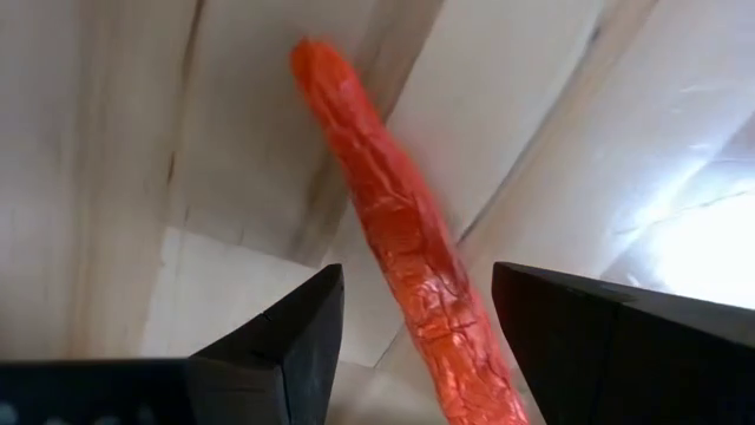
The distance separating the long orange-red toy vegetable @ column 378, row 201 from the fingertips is 1.3 inches.
